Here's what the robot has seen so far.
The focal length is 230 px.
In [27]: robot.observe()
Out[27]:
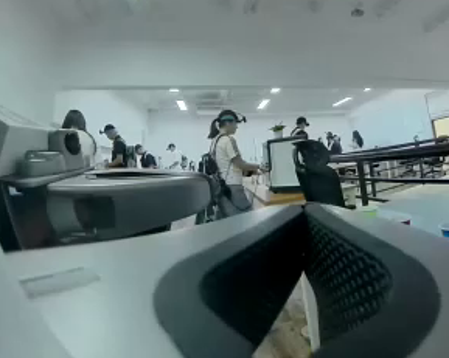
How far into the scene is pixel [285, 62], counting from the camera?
3.36 meters

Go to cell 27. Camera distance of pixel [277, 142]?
2.02 meters

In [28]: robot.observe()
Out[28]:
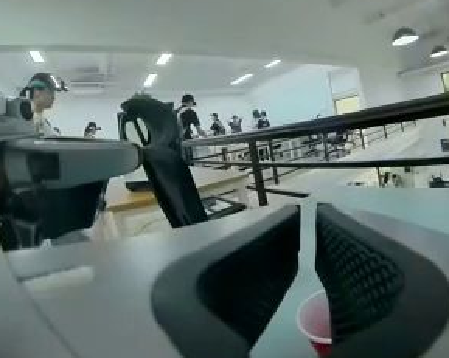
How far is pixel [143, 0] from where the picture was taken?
2.52 meters

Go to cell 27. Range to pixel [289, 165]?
1.96 meters

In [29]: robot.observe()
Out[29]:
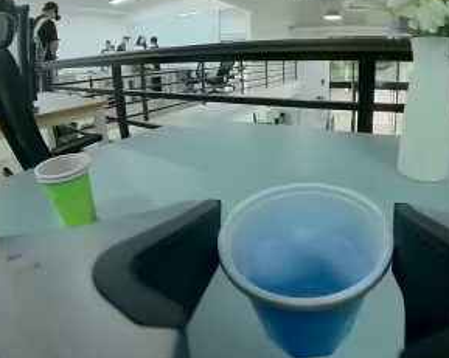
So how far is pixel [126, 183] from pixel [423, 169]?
0.52 meters

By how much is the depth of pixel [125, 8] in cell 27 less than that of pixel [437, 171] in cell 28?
2.08 meters

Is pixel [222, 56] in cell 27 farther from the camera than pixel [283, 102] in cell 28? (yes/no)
No

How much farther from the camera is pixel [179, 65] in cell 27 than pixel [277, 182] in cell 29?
2.92 meters

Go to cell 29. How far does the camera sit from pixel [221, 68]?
4.82 meters

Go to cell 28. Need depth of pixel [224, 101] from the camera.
5.84 meters

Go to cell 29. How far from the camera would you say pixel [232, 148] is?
0.58 meters

